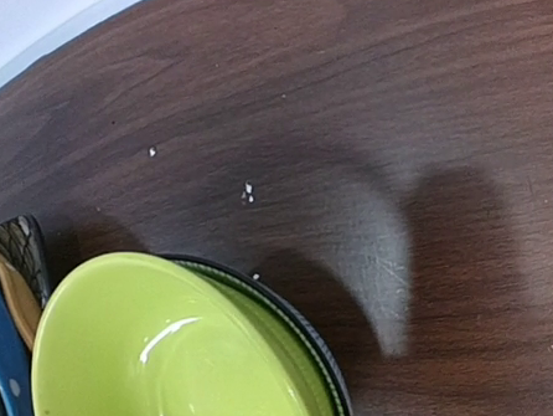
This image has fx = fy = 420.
Now determine: pixel [480, 302] or pixel [324, 186], which is farther from the camera? pixel [324, 186]
Say how far pixel [351, 189] is from pixel [324, 186]. In cm, please. Roughly is fine. 1 cm
What is the distance between pixel [480, 302] and pixel [8, 63], measured point to point, in cm? Roughly is fine. 36 cm
For this image, determine the depth of pixel [391, 49]. In cm, please. Roughly is fine. 17 cm
Where along the depth axis is pixel [479, 407], counting from the camera, in cm? Roughly is fine. 14 cm
I'm wondering how far pixel [391, 49] is from pixel [479, 407]. In cm, please. Roughly is fine. 15 cm
Find the depth of pixel [440, 406]. In cm, please. Roughly is fine. 14 cm
